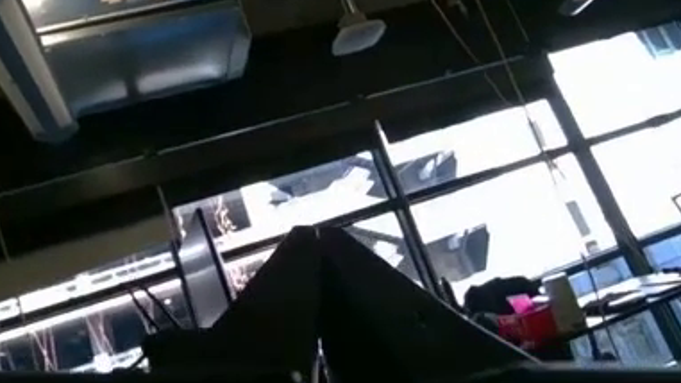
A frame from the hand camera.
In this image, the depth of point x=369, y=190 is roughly 4.04 m.
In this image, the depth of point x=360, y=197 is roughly 4.02 m.
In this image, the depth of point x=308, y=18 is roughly 3.73 m.
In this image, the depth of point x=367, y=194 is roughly 4.04 m.
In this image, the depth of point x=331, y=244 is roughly 0.10 m.
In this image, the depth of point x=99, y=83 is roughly 3.00 m.
